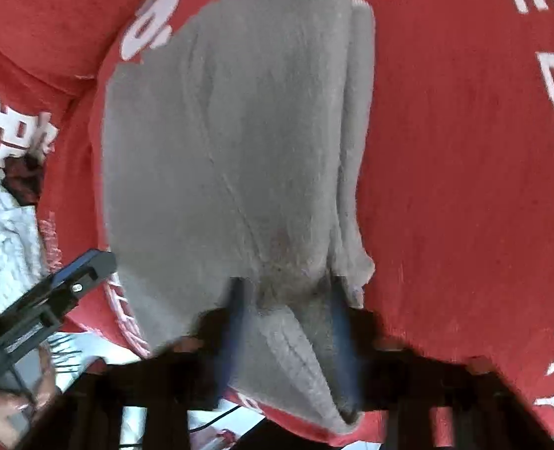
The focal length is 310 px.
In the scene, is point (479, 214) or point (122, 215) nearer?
point (479, 214)

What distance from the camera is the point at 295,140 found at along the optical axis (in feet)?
0.388

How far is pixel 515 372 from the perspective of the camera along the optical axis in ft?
0.382

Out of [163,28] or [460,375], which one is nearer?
[460,375]

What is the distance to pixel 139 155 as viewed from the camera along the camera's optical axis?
19.0cm

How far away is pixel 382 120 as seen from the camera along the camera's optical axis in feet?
0.464

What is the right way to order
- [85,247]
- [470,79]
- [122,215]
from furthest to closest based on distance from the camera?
[85,247]
[122,215]
[470,79]

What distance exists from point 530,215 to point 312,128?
10.9cm

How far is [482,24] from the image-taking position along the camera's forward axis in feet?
0.335

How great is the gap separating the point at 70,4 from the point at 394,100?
0.357 meters

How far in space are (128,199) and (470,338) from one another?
232 millimetres

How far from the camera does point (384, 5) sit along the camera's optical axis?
130mm

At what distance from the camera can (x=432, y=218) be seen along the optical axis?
0.442 ft

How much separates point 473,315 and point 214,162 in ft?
0.503

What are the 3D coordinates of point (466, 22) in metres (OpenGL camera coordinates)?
(0.095, 0.101, -0.107)

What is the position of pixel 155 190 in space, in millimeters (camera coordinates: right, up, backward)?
(-77, 21, -181)

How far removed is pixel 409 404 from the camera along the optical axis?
61 millimetres
